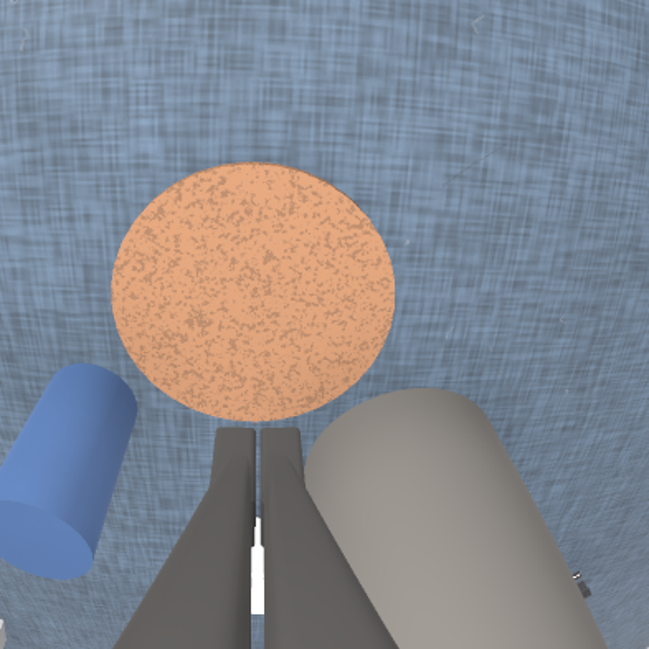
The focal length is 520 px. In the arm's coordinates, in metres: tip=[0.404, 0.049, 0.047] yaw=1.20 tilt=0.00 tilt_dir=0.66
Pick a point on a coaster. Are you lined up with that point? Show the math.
Coaster: pixel (253, 291)
Going straight down, the gripper lands at: (258, 315)
Error right in the image ≈ -0.001 m
Error up in the image ≈ 0.008 m
Image right, in the arm's axes = (cos(yaw), sin(yaw)) = (cos(1.20), sin(1.20)) = (0.362, 0.932)
Image up, in the arm's axes = (-sin(yaw), cos(yaw)) = (-0.932, 0.362)
Move = error right × image right + error up × image up = -0.001 × (0.362, 0.932) + 0.008 × (-0.932, 0.362) = (-0.008, 0.002) m
Target = tip + move = (0.404, 0.049) + (-0.008, 0.002) = (0.396, 0.051) m
Length of the move = √((-0.008)² + 0.002²) = 0.008 m
Lined up (within 0.02 m)? 0.008 < 0.02, so yes
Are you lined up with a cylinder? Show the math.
Cylinder: pixel (60, 474)
Going straight down, the gripper lands at: (258, 315)
Error right in the image ≈ -0.054 m
Error up in the image ≈ -0.025 m
Image right, in the arm's axes = (cos(yaw), sin(yaw)) = (cos(1.20), sin(1.20)) = (0.362, 0.932)
Image up, in the arm's axes = (-sin(yaw), cos(yaw)) = (-0.932, 0.362)
Move = error right × image right + error up × image up = -0.054 × (0.362, 0.932) + (-0.025) × (-0.932, 0.362) = (0.004, -0.059) m
Target = tip + move = (0.404, 0.049) + (0.004, -0.059) = (0.408, -0.010) m
Length of the move = √(0.004² + (-0.059)²) = 0.059 m
Lined up (within 0.02 m)? 0.059 ≥ 0.02, so no
